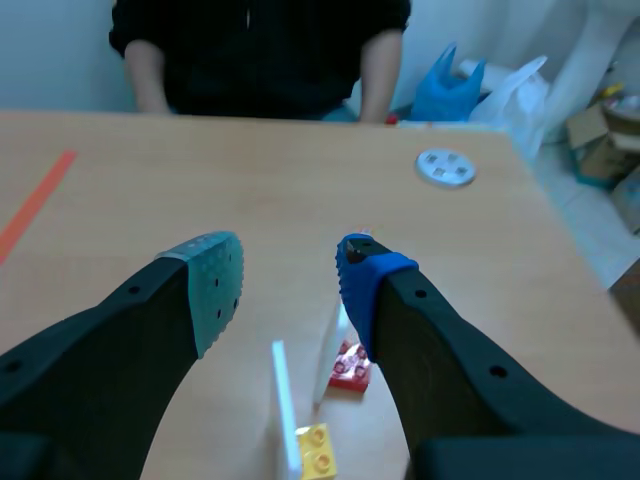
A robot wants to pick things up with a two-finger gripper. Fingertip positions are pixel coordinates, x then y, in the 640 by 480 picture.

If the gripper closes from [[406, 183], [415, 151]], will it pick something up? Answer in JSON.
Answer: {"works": false, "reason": "slips"}

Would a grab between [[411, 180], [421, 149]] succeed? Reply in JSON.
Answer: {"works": false, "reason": "slips"}

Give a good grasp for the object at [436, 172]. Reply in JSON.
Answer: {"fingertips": [[410, 174], [478, 183]]}

